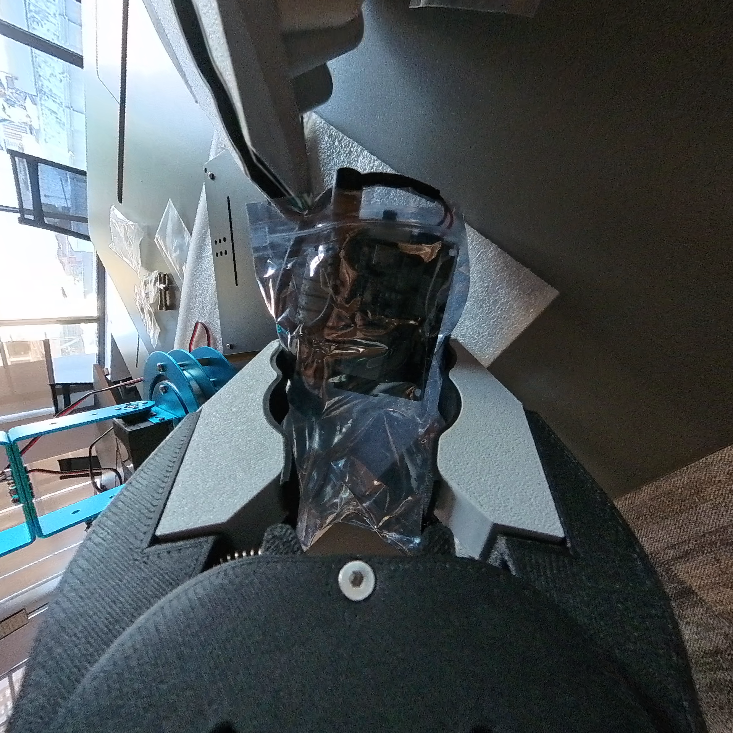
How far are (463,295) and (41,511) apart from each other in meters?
6.688

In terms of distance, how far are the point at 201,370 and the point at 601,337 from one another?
0.198m

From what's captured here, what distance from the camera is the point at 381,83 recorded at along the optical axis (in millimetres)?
153

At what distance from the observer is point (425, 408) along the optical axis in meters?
0.119

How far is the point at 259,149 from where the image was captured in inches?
4.18

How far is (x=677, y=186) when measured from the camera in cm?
9.6

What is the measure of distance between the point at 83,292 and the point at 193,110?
430.2 cm

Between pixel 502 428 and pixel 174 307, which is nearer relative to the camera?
pixel 502 428

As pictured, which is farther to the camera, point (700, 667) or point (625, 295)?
point (700, 667)

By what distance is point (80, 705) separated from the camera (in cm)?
3.9

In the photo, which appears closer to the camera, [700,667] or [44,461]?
[700,667]

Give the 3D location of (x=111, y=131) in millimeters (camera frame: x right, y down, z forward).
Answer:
(-341, -314, 410)

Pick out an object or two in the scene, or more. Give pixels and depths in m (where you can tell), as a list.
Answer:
- dark circuit board [368,293]: 0.113 m
- translucent grey zip bag [357,436]: 0.121 m
- black cable [396,184]
- grey metal panel [226,257]: 0.259 m

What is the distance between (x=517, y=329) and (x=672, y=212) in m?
0.057

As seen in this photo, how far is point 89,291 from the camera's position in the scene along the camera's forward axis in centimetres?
338.3

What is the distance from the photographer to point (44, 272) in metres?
3.026

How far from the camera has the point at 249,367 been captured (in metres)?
0.109

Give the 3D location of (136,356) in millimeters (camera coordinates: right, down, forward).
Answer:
(-1411, -64, 1887)
